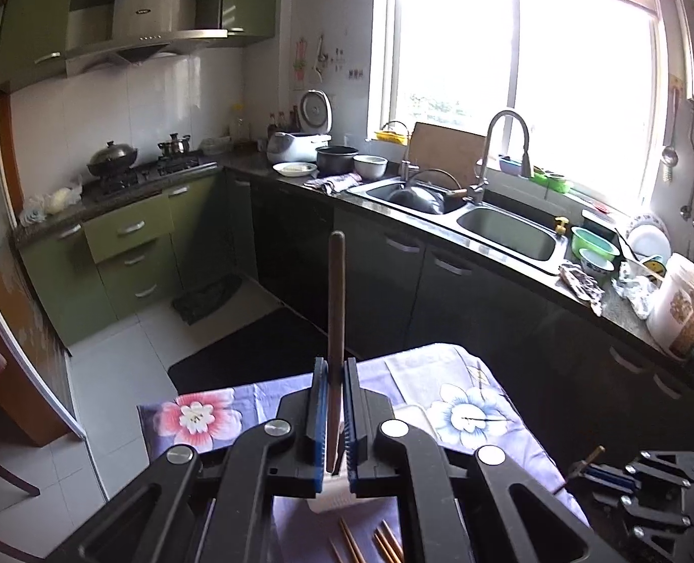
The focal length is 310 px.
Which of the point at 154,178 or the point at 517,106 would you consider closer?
the point at 517,106

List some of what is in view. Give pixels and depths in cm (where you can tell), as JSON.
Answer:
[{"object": "chopstick", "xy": [336, 335]}, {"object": "floral cloth", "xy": [462, 405], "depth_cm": 49.4}]

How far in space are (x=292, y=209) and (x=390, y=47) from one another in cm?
109.2

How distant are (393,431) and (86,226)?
5.279 feet

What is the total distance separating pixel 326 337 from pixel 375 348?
371 millimetres

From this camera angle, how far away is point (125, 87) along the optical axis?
4.289ft

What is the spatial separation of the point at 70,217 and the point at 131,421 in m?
1.027

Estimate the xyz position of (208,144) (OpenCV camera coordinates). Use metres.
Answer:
(-0.964, -0.985, 1.893)

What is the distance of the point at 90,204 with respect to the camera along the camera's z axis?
1.149 metres

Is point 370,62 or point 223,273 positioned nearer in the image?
point 370,62

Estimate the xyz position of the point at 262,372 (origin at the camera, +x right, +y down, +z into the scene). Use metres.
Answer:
(-0.404, 0.434, 1.410)

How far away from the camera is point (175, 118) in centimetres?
169.4

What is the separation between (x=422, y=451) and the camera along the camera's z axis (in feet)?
0.231

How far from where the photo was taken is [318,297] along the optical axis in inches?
58.86

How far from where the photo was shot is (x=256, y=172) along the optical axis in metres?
1.440

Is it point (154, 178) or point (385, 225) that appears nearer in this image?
point (385, 225)

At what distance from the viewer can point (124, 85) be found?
1295 millimetres

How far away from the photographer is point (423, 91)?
1.387m
